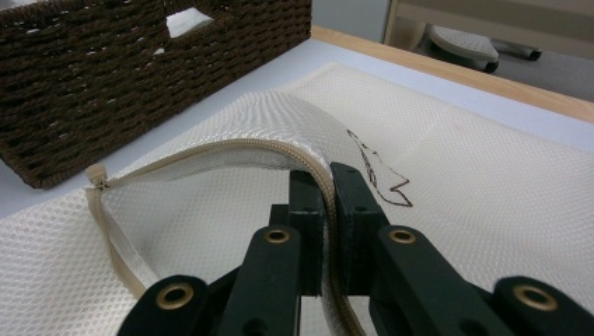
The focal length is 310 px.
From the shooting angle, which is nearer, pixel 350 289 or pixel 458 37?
pixel 350 289

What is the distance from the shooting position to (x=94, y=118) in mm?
241

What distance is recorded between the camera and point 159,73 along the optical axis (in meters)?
0.270

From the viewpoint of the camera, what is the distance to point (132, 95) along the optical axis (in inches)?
10.16

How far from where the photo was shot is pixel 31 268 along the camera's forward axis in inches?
5.84

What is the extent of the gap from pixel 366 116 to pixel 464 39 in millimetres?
1639

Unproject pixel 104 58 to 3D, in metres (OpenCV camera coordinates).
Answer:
(-0.145, -0.083, 0.228)

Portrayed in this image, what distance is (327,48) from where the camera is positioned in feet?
1.360

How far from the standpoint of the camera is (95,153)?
25.3 cm

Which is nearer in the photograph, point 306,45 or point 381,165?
point 381,165

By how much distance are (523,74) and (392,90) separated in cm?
156.9

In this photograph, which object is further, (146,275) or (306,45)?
(306,45)

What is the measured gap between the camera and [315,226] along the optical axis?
78 mm

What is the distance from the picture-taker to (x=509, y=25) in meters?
1.097

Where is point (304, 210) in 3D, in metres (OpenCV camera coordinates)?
(0.002, 0.011, 0.079)

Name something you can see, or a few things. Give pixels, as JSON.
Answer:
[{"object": "thin dark thread", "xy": [373, 177]}]

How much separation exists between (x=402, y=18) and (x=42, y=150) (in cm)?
149.4

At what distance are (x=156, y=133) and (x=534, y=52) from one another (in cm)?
201.6
